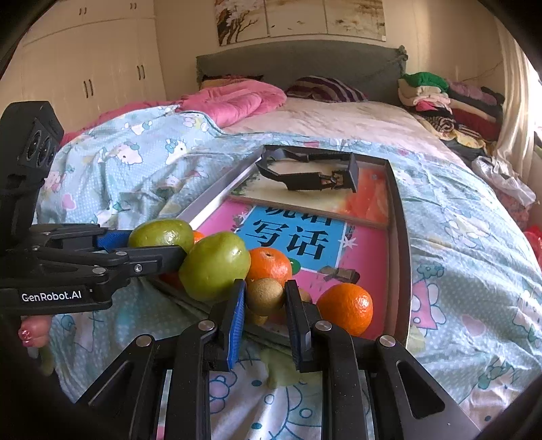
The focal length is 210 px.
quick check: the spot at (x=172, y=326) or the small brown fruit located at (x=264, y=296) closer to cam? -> The small brown fruit located at (x=264, y=296).
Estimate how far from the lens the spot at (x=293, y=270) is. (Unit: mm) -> 182 millimeters.
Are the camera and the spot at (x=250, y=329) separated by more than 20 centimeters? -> No.
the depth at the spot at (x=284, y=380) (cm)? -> 11.7 centimeters.
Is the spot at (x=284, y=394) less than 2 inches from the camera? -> No.
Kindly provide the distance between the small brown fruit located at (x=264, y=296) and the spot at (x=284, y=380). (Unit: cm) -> 6.9 centimeters.
